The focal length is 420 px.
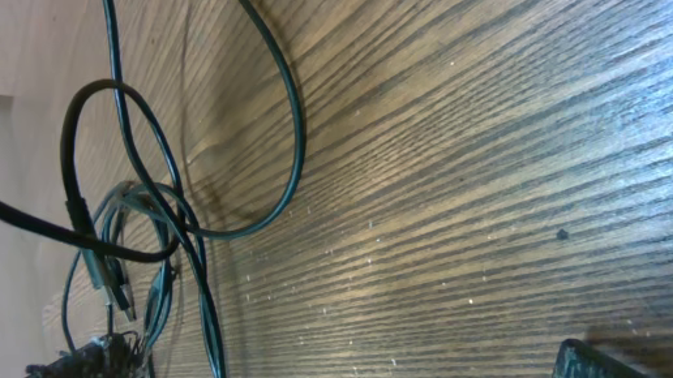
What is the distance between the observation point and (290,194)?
189 mm

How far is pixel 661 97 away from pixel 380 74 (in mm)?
84

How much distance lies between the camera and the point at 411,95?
0.140 meters

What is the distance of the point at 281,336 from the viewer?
0.204 m

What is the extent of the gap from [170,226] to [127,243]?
13.6cm

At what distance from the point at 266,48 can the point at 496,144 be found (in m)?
0.122

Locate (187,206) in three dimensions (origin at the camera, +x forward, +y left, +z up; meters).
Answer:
(0.260, 0.090, -0.011)

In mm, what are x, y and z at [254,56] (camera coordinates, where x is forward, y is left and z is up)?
(206, 39, 63)

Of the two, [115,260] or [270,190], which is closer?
[270,190]

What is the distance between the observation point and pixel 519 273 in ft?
0.381

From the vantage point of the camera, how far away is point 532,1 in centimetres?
11.0

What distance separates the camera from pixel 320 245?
0.586 feet

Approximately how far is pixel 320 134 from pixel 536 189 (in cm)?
9.0

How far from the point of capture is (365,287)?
0.526 ft

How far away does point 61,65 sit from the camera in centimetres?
49.3

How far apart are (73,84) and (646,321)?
0.526m

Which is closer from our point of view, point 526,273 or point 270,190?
point 526,273

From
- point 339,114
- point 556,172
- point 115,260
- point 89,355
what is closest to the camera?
point 89,355

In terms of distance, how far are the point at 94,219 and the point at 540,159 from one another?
0.432 meters

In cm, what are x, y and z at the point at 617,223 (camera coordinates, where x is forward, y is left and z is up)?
(9.8, -6.7, -0.8)

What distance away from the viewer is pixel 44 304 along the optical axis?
0.689m

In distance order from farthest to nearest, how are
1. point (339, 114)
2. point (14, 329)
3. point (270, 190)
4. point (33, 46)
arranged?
point (14, 329) > point (33, 46) > point (270, 190) > point (339, 114)
